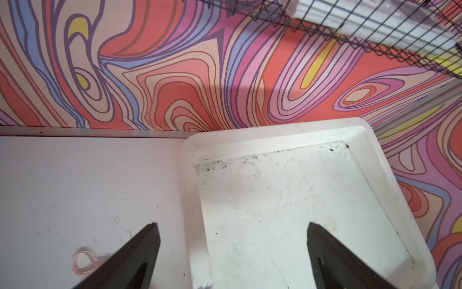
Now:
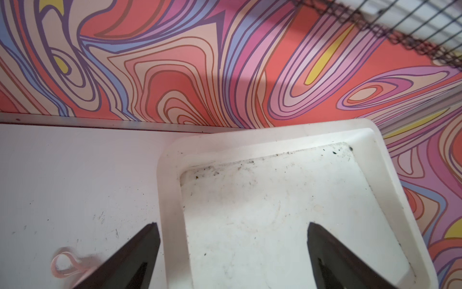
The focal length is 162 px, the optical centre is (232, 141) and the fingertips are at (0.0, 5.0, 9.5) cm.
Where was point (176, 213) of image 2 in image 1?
[194, 195]
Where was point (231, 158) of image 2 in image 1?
[237, 153]
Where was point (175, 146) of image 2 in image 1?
[191, 140]
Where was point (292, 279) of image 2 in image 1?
[294, 257]
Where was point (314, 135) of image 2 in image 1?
[309, 131]
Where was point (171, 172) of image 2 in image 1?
[189, 162]
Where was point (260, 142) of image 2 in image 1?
[262, 138]
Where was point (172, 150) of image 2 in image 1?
[189, 143]
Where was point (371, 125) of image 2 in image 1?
[364, 123]
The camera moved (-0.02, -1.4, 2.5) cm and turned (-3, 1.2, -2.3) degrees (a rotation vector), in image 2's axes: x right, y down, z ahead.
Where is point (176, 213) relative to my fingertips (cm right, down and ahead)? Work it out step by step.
Match in image 1: (194, 195)
Lens distortion: small
Corrected for the turn = (194, 195) rotated by (3, -1.2, 2.3) degrees = (189, 184)
Disparity in y = 184 - 213 = -29 px
Pixels from centre = 184 - 141 = 43 px
Depth = (focal length * move down - pixels from centre * move ahead) / disparity = (162 * (-1.4) - 43 * 2.5) / (-29) = (-226.8 - 107.5) / (-29) = -334.3 / (-29) = 11.5 cm
Right of the camera ≈ -4.0 cm
Down from the camera ≈ 4.8 cm
Offset = (right, down, depth) - fingertips = (-4.0, 4.8, 11.5) - (0.0, 5.0, 9.5) = (-4.0, -0.2, 2.0) cm
Between the fingers? no
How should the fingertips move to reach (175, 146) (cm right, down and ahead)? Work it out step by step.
Match in image 1: (191, 140)
Lens distortion: small
Corrected for the turn = (191, 140) rotated by (3, -1.2, 2.3) degrees = (188, 130)
Disparity in y = 130 - 146 = -16 px
Pixels from centre = 130 - 141 = -11 px
Depth = (focal length * move down - pixels from centre * move ahead) / disparity = (162 * (-1.4) - (-11) * 2.5) / (-16) = (-226.8 - (-27.5)) / (-16) = -199.3 / (-16) = 12.5 cm
Right of the camera = (x - centre x) * depth / focal length = (175 - 232) * 12.5 / 162 = -4.4 cm
Down from the camera = (y - centre y) * depth / focal length = (146 - 141) * 12.5 / 162 = 0.4 cm
Offset = (right, down, depth) - fingertips = (-4.4, 0.4, 12.5) - (0.0, 5.0, 9.5) = (-4.4, -4.6, 3.0) cm
Between the fingers? no
